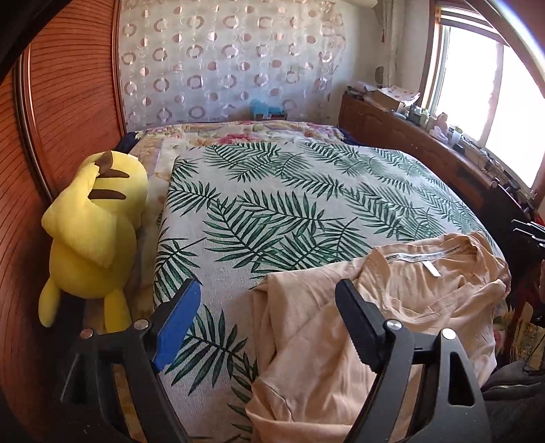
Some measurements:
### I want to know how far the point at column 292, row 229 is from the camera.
About 25.6cm

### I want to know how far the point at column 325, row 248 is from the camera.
About 23.9cm

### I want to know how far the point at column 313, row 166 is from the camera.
About 38.0cm

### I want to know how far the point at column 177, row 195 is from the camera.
About 28.3cm

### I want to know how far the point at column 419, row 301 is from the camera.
About 18.3cm

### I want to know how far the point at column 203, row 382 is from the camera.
About 12.6cm

